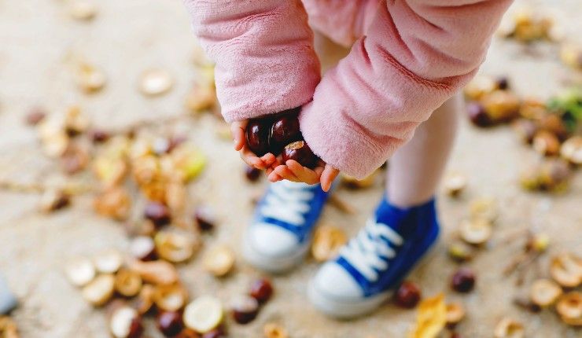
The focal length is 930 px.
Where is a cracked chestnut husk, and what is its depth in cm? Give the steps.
Position in the image: (204, 314)
Edges: (184, 323), (222, 306)
Span in pixels = sqrt((222 - 184)**2 + (323 - 306)**2) = 42 px
Actual span ~ 4.9 cm
Distance = focal length * actual span / span in pixels = 930 * 4.9 / 42 = 108.5 cm
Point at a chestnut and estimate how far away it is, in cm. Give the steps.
Position in the image: (258, 136)
Edges: (258, 119), (258, 156)
Span in pixels = 156 - 119 = 37 px
Actual span ~ 3.5 cm
Distance = focal length * actual span / span in pixels = 930 * 3.5 / 37 = 88.0 cm
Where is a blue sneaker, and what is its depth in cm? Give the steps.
Position in the image: (374, 260)
Edges: (321, 310), (434, 205)
Span in pixels = sqrt((434 - 321)**2 + (310 - 205)**2) = 154 px
Actual span ~ 18.2 cm
Distance = focal length * actual span / span in pixels = 930 * 18.2 / 154 = 109.9 cm
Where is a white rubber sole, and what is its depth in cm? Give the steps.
Position in the image: (353, 304)
Edges: (320, 310), (433, 251)
Span in pixels = sqrt((433 - 320)**2 + (310 - 251)**2) = 127 px
Actual span ~ 15.1 cm
Distance = focal length * actual span / span in pixels = 930 * 15.1 / 127 = 110.6 cm
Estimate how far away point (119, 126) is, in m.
1.302
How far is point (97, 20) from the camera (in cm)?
146.4
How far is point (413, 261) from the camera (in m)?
1.118
